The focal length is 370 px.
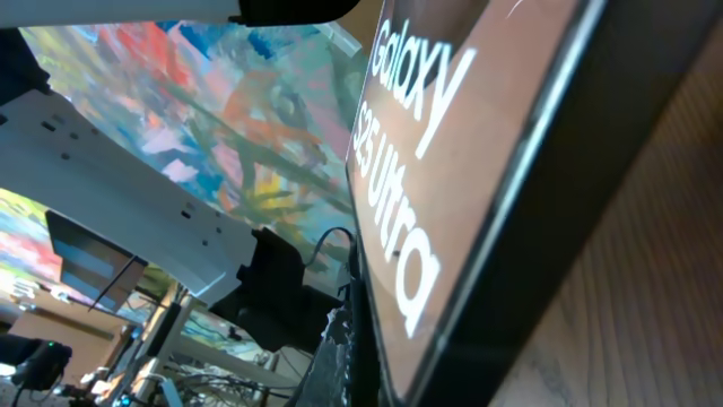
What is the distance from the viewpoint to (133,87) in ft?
3.376

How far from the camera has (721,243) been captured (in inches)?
7.71

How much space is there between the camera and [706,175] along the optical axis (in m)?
0.218

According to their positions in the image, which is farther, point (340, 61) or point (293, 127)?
point (293, 127)

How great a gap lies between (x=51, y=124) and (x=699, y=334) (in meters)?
0.400

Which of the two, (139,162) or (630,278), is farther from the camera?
(139,162)

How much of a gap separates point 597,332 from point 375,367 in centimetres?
21.6

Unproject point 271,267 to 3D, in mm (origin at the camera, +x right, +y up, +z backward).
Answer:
(-80, -61, -339)

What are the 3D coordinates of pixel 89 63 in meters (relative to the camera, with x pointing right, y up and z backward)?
(-0.737, 0.379, -0.996)

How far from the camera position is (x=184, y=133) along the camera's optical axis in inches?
44.71

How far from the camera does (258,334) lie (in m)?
0.337

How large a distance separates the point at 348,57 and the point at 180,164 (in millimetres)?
784

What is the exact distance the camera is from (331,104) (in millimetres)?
901

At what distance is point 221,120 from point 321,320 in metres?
0.843

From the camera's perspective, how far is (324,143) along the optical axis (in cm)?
101.2

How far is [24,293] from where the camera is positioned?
11.386 feet

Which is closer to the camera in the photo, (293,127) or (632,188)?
(632,188)

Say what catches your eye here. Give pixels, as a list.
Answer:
- phone screen (453, 170)
